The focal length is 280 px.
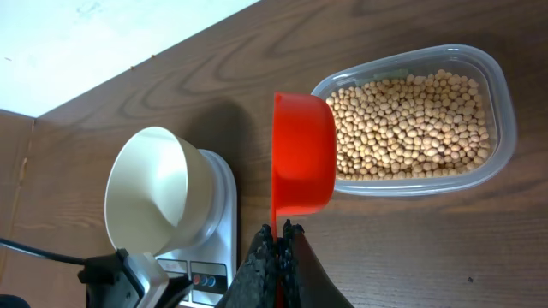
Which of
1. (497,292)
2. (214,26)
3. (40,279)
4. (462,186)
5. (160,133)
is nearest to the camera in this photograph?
(462,186)

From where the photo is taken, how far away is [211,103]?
46.2 centimetres

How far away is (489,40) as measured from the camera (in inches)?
10.69

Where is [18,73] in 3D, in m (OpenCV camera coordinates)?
(-0.588, -0.185, 0.640)

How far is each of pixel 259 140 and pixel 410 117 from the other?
206 millimetres

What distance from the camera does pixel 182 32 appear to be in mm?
522

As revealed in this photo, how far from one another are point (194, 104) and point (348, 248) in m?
0.34

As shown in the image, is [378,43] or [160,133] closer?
[378,43]

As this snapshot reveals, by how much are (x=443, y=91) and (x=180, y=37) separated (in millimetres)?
472

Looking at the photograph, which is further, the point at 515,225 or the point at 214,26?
the point at 214,26

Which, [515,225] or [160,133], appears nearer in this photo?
[515,225]

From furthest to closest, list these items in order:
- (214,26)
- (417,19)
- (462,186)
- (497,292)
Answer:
(214,26) → (417,19) → (497,292) → (462,186)

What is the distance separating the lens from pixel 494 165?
192 mm

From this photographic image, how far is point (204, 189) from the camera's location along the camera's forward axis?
1.103 ft

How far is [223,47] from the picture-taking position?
1.564 feet

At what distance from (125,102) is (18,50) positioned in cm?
21.9

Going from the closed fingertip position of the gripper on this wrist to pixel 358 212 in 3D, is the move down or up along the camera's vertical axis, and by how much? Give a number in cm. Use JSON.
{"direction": "down", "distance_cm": 3.1}

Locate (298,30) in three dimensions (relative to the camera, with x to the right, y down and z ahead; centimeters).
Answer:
(3.9, -17.6, 39.9)

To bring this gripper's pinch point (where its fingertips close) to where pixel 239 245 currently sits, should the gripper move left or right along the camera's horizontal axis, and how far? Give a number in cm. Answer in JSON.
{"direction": "left", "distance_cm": 4.3}

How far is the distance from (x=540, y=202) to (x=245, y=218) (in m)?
0.30

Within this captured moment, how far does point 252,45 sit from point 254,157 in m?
0.18

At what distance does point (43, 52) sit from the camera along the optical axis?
1.863 ft

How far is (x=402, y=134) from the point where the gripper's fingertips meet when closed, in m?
0.20

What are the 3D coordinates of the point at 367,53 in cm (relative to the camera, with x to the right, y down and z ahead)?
(11.7, -12.0, 33.6)

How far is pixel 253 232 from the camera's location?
0.37 metres

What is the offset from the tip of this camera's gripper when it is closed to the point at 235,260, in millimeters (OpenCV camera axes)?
(-46, 106, 266)

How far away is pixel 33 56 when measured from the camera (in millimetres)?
580
